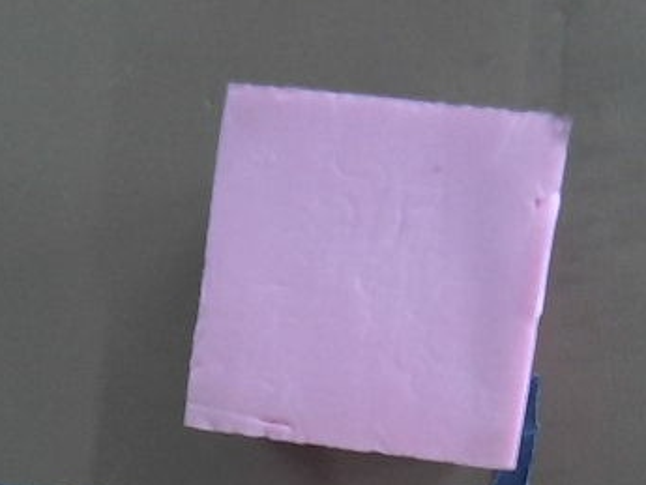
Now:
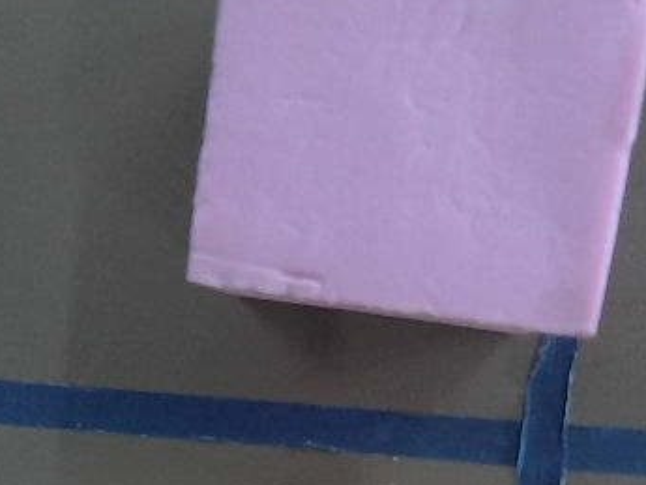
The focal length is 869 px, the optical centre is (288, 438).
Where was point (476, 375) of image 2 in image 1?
out of view
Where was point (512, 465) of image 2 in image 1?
out of view
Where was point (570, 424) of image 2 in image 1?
out of view
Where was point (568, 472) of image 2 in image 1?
out of view
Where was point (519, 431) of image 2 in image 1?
out of view
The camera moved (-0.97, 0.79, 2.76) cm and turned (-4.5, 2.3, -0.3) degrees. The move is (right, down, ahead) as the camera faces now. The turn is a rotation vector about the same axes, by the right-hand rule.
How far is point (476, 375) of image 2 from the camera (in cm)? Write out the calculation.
Match in image 1: out of view, so can't triangulate
Depth: about 17.2 cm
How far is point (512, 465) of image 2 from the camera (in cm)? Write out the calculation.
Match in image 1: out of view, so can't triangulate
Depth: about 17.4 cm
